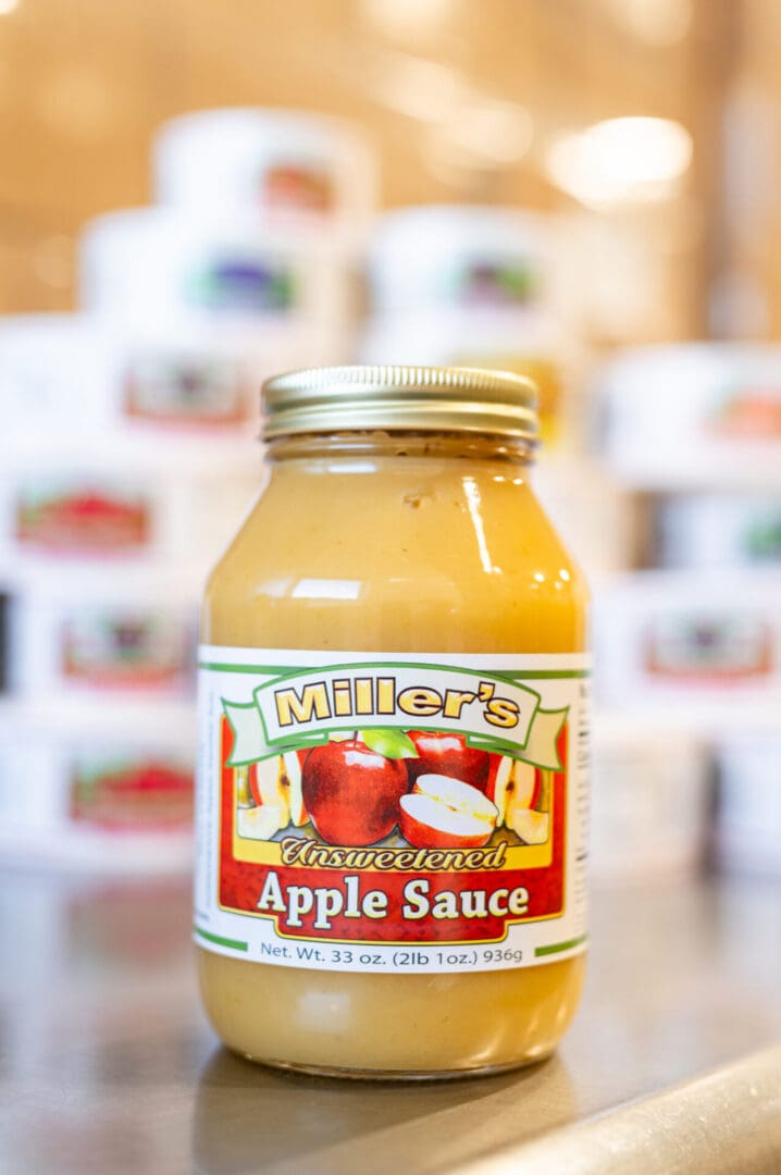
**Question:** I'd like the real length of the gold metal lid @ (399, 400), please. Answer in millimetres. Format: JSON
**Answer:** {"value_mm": 67}

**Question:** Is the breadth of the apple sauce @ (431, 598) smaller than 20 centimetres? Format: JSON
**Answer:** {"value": true}

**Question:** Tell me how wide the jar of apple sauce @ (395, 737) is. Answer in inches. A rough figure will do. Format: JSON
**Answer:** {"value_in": 4}

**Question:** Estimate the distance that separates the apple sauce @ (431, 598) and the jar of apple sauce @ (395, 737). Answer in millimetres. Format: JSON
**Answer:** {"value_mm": 34}

